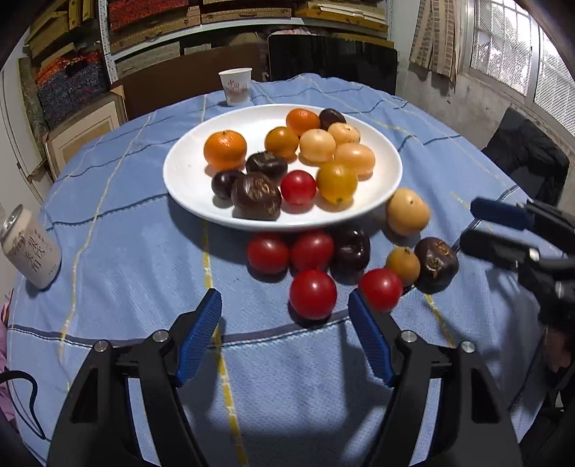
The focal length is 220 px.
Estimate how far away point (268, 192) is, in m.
0.165
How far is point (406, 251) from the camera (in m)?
0.141
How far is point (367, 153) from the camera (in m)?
0.206
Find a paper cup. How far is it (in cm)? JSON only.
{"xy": [236, 80], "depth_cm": 36.8}
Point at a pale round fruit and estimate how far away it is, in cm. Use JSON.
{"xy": [356, 156], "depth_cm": 20.5}
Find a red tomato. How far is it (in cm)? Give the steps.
Location: (312, 291)
Edges: (313, 269), (313, 319)
Apparent span = 319 - 269 = 50 px
Real span ~ 3.0 cm
Depth = focal length * real span / apparent span = 220 * 3.0 / 50 = 13.2 cm
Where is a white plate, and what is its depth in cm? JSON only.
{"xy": [188, 184], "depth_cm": 20.7}
